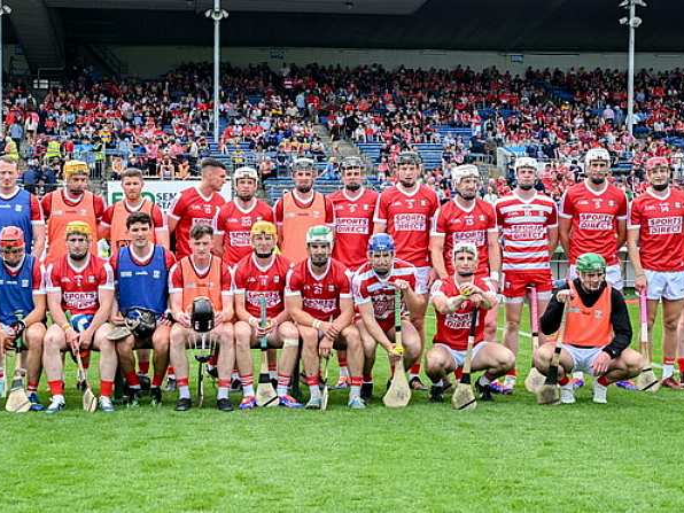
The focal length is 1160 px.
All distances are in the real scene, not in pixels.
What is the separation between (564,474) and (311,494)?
4.61 ft

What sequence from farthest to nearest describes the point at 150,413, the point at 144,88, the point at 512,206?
the point at 144,88 → the point at 512,206 → the point at 150,413

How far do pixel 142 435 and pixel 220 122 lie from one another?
26.5 meters

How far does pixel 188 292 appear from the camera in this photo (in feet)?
29.2

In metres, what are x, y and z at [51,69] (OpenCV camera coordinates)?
(-9.38, -6.04, 37.00)

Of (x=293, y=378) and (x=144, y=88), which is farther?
(x=144, y=88)

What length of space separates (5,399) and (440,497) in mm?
4570

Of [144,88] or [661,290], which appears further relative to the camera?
[144,88]

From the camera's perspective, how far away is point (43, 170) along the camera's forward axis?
2550 cm

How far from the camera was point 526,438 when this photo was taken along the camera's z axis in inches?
283

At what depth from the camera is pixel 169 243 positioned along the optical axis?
33.2 ft

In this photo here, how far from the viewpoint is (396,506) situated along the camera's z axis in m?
5.41

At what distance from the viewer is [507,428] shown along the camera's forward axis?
761 cm

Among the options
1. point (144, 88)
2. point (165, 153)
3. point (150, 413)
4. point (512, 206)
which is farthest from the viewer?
point (144, 88)

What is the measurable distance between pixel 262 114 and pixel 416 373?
25118 millimetres

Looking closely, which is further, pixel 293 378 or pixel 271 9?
pixel 271 9

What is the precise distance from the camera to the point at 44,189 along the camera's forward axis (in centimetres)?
2445

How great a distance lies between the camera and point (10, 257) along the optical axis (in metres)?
8.64

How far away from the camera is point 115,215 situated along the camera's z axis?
1005cm

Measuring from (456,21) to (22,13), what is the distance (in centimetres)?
1472

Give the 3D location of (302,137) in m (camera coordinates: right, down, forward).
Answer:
(-1.08, -3.26, 31.56)

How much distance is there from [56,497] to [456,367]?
13.6 feet

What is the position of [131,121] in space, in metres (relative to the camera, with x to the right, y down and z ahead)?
(-5.94, -3.82, 32.47)
